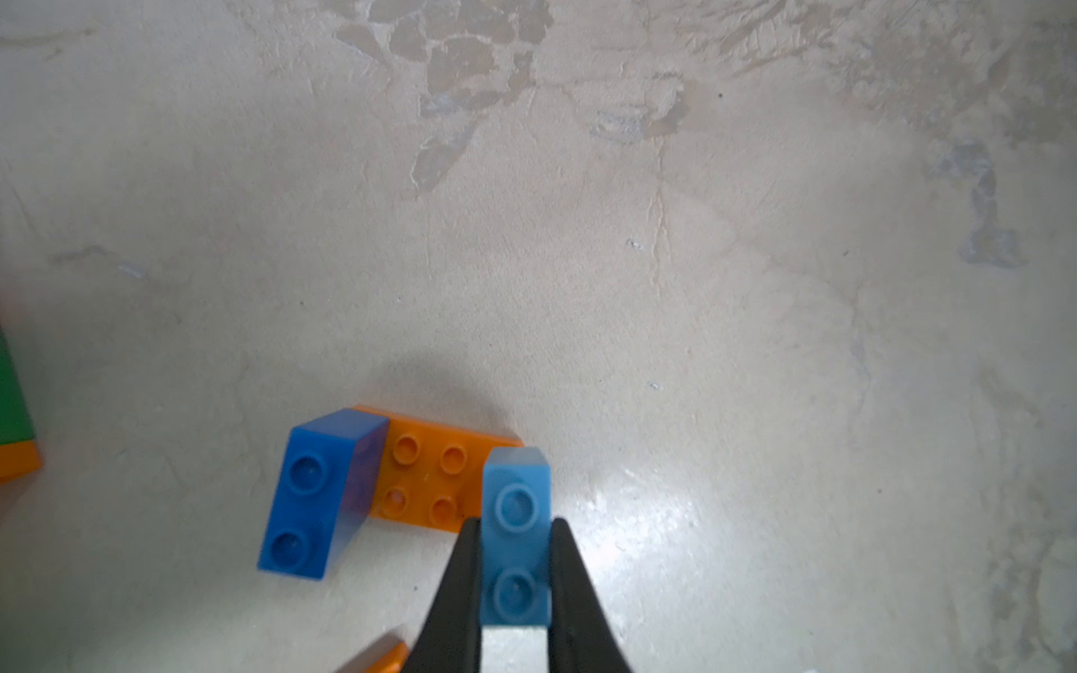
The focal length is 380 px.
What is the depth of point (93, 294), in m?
0.131
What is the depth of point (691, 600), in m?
0.139
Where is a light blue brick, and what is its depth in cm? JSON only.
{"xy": [518, 468], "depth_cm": 8.8}
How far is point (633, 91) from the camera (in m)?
0.156
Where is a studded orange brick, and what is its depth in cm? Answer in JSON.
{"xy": [428, 492], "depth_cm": 12.1}
